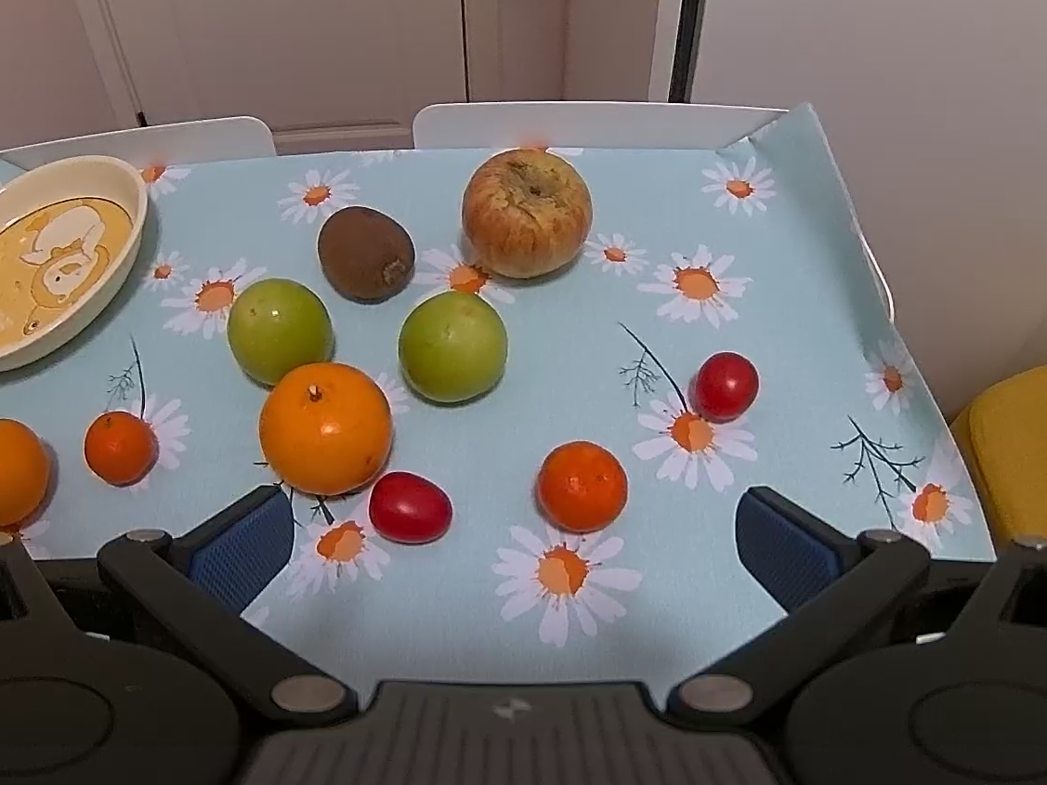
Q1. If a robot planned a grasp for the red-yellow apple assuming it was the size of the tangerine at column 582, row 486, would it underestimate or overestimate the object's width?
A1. underestimate

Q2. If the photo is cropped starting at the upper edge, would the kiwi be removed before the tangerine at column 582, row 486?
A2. yes

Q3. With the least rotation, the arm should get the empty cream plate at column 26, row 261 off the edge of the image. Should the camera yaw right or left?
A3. right

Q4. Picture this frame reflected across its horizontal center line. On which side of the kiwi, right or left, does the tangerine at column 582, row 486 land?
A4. right

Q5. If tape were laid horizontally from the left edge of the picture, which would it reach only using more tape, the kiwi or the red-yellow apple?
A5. the red-yellow apple

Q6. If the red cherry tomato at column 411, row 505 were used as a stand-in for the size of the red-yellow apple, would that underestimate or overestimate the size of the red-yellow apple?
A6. underestimate

